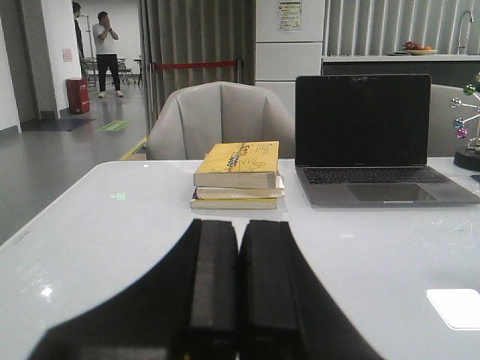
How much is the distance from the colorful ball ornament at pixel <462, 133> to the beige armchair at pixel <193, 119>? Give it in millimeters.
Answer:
737 millimetres
